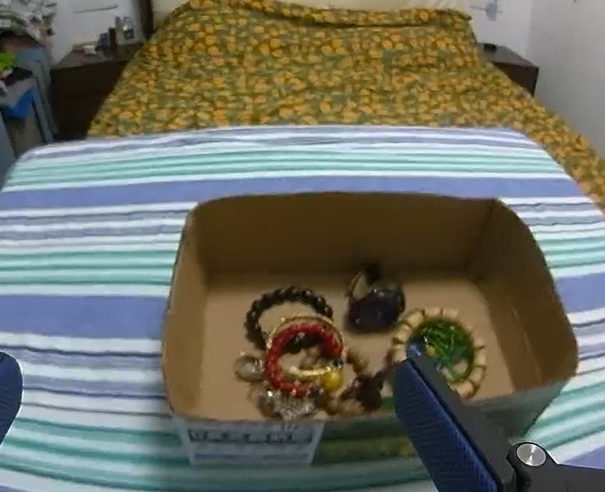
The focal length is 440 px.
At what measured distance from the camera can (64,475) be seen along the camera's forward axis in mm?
260

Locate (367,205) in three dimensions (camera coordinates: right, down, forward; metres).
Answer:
(0.058, -0.035, 0.391)

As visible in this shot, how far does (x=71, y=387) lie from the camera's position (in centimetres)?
31.8

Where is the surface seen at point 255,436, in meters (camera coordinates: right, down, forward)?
(-0.024, 0.116, 0.253)

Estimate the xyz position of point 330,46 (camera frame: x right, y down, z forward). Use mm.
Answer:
(159, -898, 1886)

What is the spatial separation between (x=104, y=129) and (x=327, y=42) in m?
1.13

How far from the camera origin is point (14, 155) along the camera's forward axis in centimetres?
177.4

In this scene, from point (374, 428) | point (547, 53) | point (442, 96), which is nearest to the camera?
point (374, 428)

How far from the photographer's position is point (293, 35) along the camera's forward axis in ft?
6.21

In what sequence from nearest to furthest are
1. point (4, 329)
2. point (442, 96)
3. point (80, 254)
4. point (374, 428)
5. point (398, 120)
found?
point (374, 428) < point (4, 329) < point (80, 254) < point (398, 120) < point (442, 96)

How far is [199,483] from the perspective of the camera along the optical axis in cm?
27.6

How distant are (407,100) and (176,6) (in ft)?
4.07

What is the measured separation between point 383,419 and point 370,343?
0.436 ft

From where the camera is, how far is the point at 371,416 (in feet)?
0.81

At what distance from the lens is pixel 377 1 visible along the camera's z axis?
203.9 cm

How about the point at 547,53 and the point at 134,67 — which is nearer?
the point at 134,67

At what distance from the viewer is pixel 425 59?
1.89 metres

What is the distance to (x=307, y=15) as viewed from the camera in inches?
76.79

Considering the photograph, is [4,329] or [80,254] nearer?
[4,329]

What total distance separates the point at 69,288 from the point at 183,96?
1.27 m

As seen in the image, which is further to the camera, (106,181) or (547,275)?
(106,181)

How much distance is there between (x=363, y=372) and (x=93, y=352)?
231 mm

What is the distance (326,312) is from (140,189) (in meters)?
0.30
